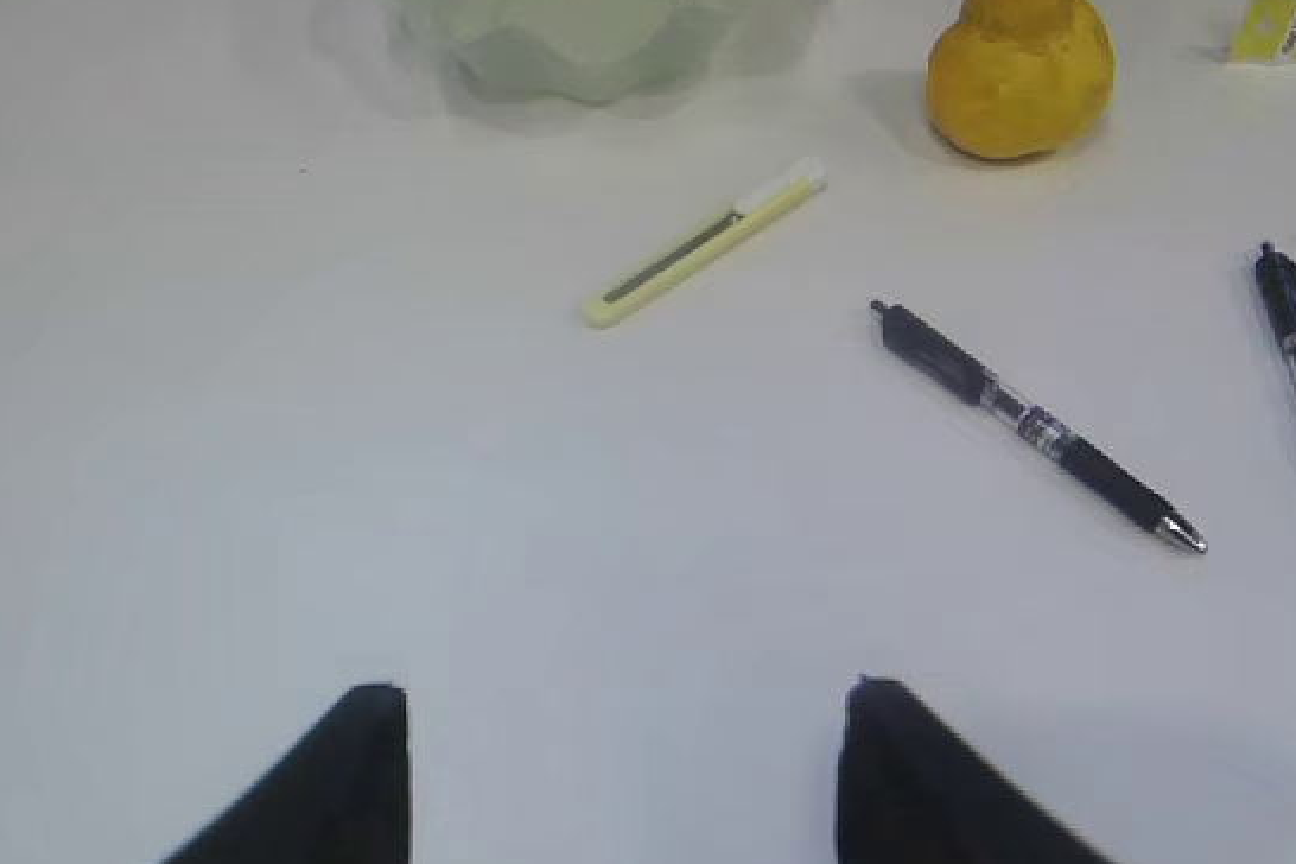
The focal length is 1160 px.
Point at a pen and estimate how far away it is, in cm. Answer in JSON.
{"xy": [910, 338], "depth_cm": 43.8}
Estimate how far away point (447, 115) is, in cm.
54.4
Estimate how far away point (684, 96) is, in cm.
54.6
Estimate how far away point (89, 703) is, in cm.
36.9
